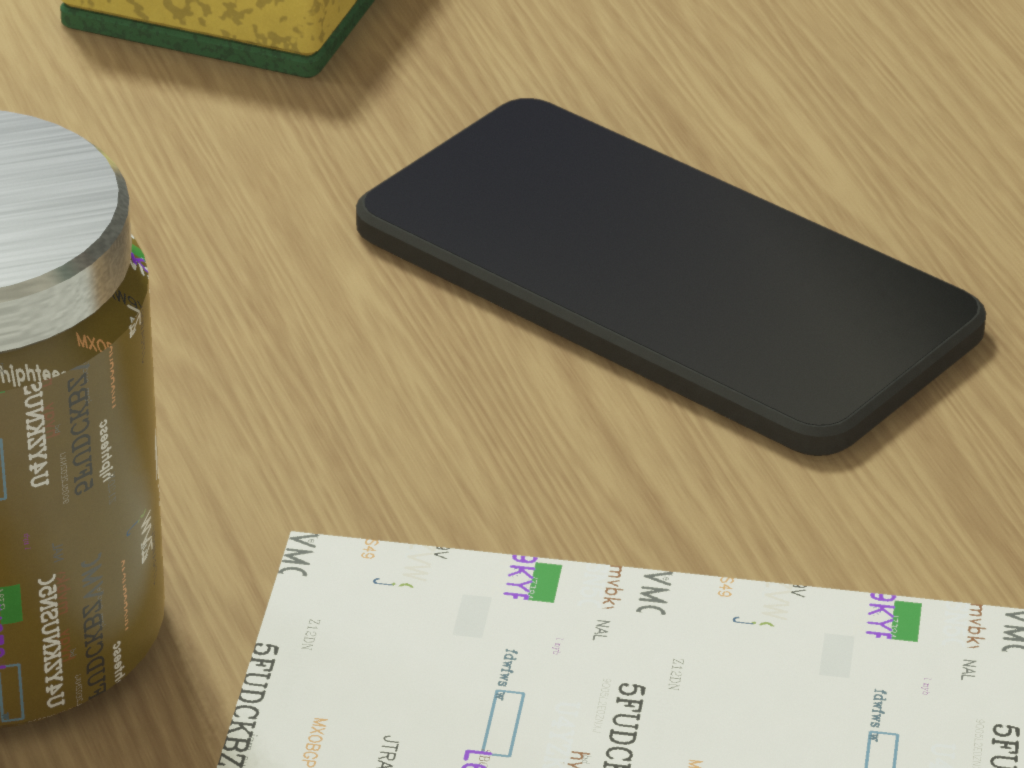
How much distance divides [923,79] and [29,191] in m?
0.311

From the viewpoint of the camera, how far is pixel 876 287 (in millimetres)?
918

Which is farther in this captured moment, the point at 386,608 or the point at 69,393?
the point at 386,608

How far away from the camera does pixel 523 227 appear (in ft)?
3.069

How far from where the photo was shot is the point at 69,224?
0.758m

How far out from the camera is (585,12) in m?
1.028

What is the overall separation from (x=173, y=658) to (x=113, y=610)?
0.030m

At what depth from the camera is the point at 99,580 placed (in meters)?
0.788

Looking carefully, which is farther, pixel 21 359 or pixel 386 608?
pixel 386 608

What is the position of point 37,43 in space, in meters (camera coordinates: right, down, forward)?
(-0.120, -0.086, 1.013)

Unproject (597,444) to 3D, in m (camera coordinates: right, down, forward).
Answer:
(0.019, 0.013, 0.883)

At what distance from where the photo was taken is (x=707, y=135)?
98.3 cm

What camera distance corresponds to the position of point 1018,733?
2.649 feet

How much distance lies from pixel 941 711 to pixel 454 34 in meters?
0.278

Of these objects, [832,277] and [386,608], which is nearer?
[386,608]

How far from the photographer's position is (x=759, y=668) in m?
0.822

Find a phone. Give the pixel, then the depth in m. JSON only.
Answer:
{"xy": [674, 274], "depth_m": 0.921}
